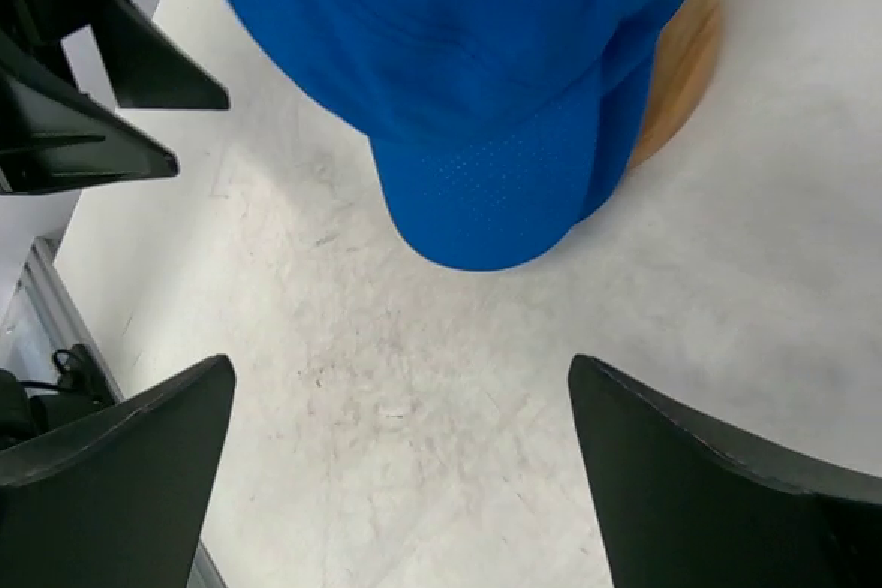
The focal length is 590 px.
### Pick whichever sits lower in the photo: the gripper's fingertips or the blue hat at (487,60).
the gripper's fingertips

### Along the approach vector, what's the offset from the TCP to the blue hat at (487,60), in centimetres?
about 10.1cm

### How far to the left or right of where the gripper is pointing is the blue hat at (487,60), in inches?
1.1in to the right

